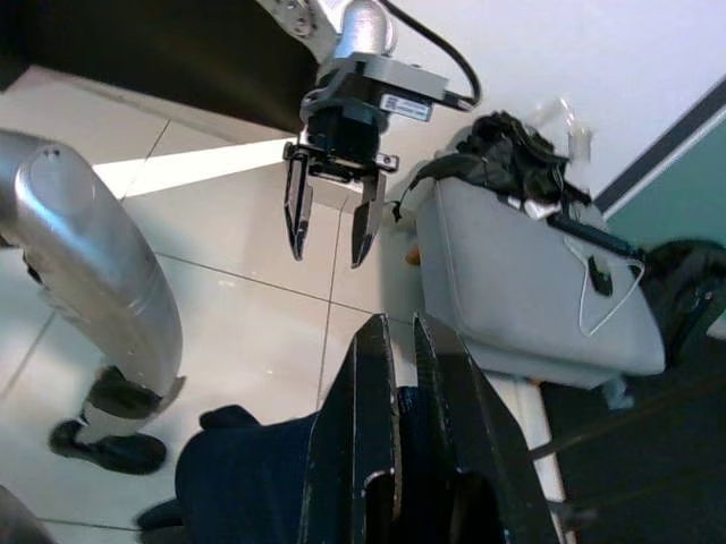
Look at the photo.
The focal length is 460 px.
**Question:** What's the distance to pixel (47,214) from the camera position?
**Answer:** 333 millimeters.

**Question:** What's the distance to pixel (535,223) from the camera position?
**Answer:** 1059 millimeters.

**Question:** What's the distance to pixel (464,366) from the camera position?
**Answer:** 83 millimeters.

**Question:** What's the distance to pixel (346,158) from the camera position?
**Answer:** 350 millimeters.

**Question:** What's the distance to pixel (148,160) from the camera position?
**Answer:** 1204 millimeters.

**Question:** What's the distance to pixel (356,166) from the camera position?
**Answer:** 360 millimeters.

